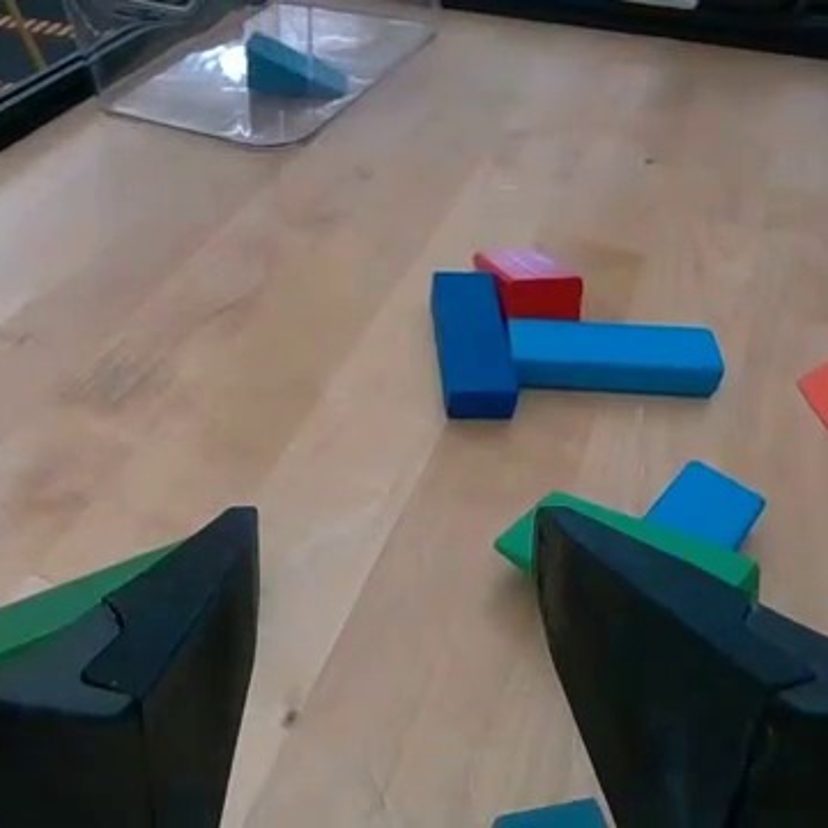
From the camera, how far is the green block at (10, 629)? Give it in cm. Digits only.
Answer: 18.8
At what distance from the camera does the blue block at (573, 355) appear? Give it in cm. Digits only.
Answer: 27.1
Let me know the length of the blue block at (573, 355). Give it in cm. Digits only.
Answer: 7.4
